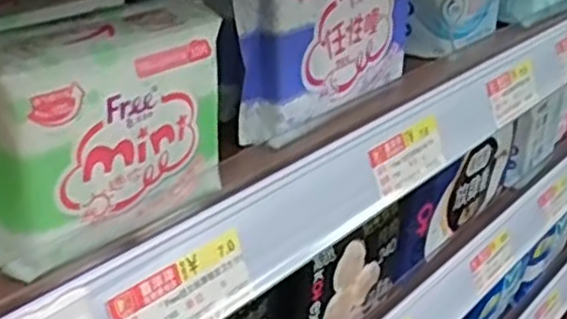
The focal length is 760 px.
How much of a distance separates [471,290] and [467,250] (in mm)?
30

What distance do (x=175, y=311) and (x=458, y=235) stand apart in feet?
1.045

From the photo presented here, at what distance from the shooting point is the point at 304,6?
0.333 meters

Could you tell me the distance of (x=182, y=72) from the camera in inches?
10.33

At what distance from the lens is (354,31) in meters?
0.368

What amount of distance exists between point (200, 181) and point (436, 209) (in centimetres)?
25.2

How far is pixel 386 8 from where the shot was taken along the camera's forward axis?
385 millimetres

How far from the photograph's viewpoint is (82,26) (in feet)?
0.819

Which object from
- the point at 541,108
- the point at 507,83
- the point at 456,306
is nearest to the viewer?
the point at 507,83

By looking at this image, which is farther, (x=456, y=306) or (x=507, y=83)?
(x=456, y=306)

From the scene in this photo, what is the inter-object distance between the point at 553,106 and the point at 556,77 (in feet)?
0.412

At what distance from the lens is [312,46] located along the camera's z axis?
0.345m

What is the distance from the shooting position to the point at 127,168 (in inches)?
10.15

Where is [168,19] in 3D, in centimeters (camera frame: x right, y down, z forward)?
(-4.0, -4.8, 26.4)

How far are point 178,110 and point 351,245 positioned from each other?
0.595 ft

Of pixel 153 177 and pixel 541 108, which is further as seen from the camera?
pixel 541 108

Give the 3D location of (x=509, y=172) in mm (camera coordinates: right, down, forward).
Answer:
(189, 11, 629)

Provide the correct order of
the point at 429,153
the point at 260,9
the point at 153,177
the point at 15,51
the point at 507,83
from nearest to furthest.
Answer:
the point at 15,51
the point at 153,177
the point at 260,9
the point at 429,153
the point at 507,83

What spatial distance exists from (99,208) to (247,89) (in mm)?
105

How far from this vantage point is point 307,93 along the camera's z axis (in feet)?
1.156

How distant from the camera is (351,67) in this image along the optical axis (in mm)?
375

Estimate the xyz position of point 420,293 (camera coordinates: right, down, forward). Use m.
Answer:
(0.092, 0.091, 0.509)

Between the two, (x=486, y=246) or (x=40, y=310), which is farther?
(x=486, y=246)
